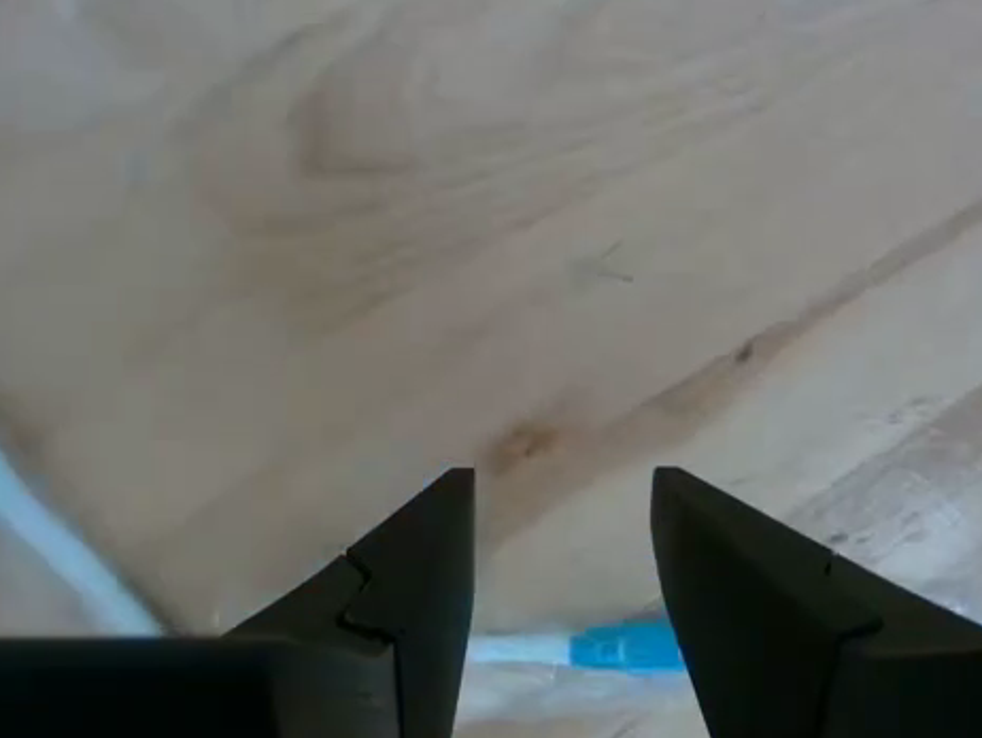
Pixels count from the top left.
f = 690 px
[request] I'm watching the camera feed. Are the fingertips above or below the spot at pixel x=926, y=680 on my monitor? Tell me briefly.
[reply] In the photo, the fingertips are above the spot at pixel x=926, y=680.
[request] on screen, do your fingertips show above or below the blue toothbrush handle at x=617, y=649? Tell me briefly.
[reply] The fingertips appear above the blue toothbrush handle at x=617, y=649 in the photo.
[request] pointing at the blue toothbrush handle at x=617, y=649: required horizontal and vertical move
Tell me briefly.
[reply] Jog 1.9 cm right and 6.5 cm down.
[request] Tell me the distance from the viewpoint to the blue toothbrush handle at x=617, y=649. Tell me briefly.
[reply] I'd say 16.6 cm.
